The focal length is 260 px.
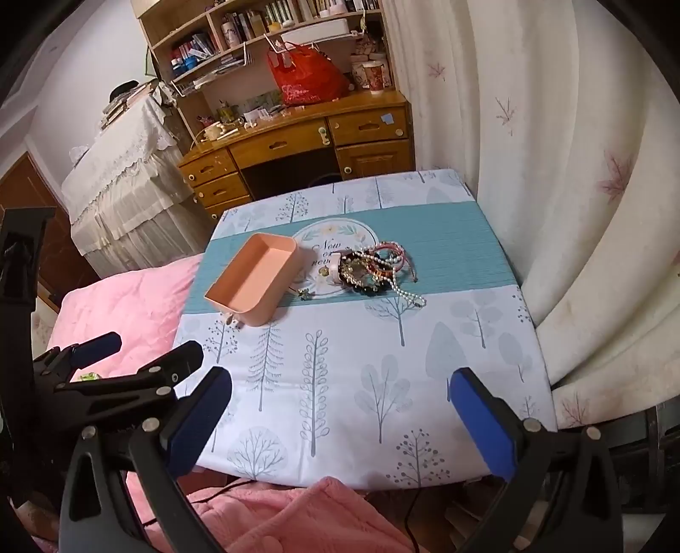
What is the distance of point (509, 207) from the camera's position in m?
0.362

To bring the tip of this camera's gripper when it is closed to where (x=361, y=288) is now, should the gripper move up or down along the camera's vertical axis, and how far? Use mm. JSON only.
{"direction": "up", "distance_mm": 43}

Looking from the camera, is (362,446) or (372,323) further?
(372,323)

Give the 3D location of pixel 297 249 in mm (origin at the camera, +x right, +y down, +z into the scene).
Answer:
(-80, -79, 462)

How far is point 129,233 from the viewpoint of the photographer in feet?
4.198

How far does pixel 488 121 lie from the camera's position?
0.318 metres

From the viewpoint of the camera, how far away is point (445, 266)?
0.413 m

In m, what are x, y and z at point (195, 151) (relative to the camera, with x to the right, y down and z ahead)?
(-0.799, -0.773, 1.104)

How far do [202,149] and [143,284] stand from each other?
0.763 metres

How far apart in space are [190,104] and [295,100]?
2.310 feet

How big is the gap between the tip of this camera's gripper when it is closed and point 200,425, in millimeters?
75

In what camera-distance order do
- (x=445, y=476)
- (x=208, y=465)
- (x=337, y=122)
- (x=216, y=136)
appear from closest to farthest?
(x=445, y=476), (x=208, y=465), (x=337, y=122), (x=216, y=136)

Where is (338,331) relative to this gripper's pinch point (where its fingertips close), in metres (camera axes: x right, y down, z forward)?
(-0.005, 0.021, 0.264)

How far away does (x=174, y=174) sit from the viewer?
1150mm

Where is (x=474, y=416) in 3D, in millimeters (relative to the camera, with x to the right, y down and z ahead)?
(54, 50, 88)

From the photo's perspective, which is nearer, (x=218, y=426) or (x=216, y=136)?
(x=218, y=426)

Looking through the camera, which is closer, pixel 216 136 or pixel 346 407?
pixel 346 407

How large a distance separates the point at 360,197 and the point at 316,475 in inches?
21.70

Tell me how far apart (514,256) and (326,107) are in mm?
997

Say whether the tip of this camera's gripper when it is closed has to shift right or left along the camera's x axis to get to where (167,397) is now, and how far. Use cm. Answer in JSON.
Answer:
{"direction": "left", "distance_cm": 7.2}

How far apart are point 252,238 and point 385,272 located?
0.286 meters

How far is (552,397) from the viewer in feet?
0.817

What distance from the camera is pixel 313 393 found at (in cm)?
34.6

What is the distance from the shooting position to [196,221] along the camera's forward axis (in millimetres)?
1355

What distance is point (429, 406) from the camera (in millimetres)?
298

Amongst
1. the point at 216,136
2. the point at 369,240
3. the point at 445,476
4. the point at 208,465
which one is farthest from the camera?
the point at 216,136

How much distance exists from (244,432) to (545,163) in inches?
22.53
